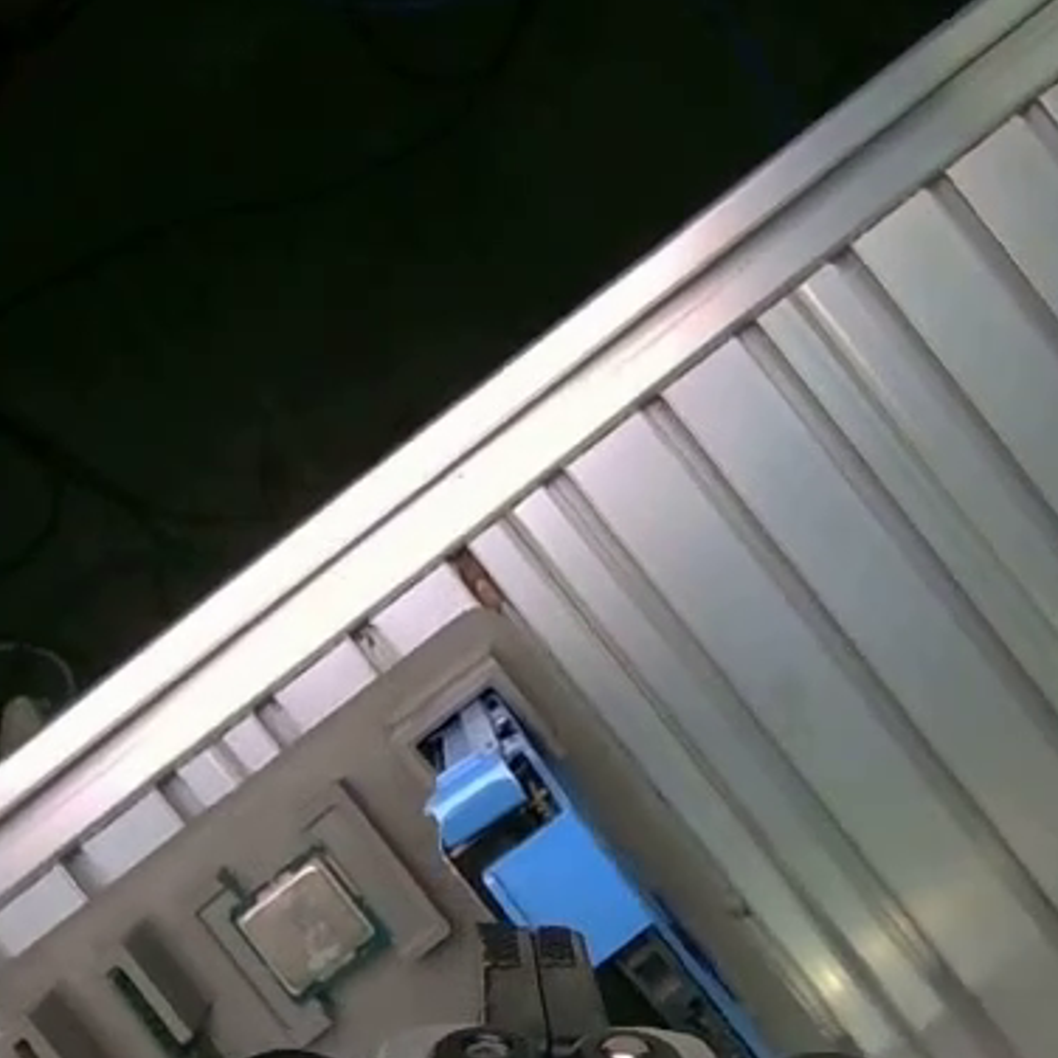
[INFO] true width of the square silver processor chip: 3 centimeters.
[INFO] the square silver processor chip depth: 34 centimeters.
